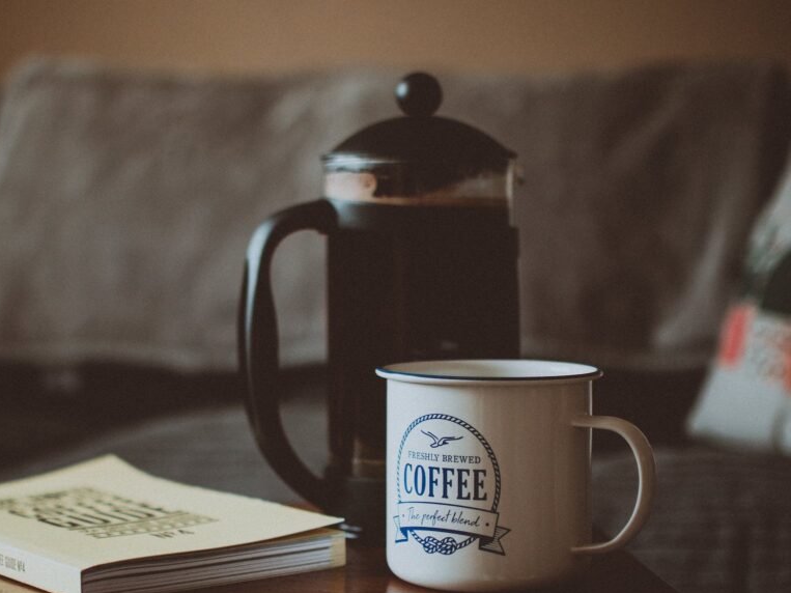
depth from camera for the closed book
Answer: approximately 0.795 meters
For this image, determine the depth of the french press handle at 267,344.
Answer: approximately 0.834 meters
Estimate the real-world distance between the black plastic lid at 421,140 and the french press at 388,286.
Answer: approximately 0.072 meters
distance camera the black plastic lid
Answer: approximately 0.816 meters
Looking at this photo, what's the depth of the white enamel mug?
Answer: approximately 0.733 meters
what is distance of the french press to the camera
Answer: approximately 0.821 meters
